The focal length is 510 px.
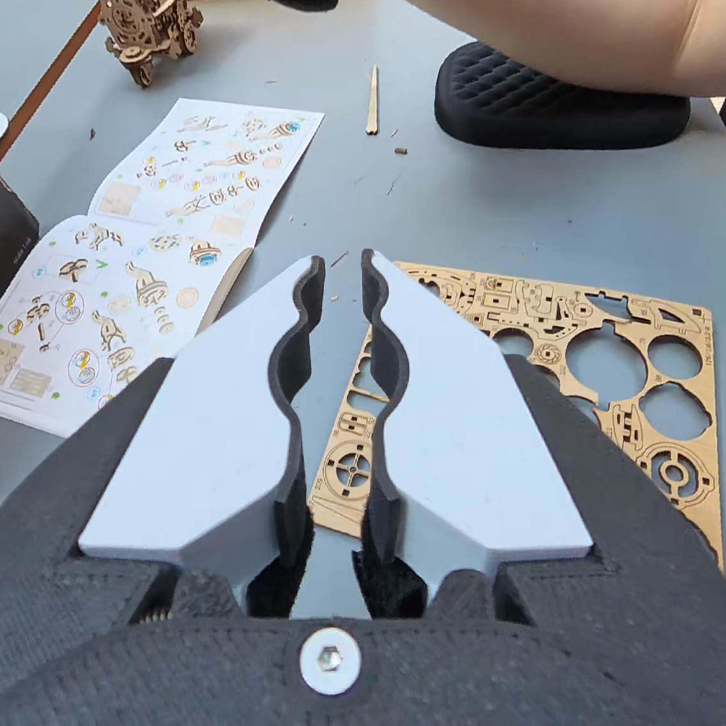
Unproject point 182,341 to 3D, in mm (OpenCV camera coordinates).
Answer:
(-108, -15, 301)

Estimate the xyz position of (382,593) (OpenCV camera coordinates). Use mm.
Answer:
(8, 100, 242)

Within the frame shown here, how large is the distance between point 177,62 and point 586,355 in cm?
45.7

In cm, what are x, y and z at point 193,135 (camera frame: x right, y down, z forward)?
(-14.3, -19.4, 40.6)

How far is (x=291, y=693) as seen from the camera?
52 mm

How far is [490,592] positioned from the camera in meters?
0.064

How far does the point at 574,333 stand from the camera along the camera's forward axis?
284 millimetres

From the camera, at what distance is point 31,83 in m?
0.470

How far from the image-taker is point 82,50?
1.616 feet

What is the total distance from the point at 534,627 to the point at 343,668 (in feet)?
0.070

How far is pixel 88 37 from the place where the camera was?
1.658ft

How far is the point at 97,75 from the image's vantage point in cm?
46.6

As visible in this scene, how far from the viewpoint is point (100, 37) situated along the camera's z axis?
0.503 meters

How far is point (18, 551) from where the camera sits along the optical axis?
2.59 inches
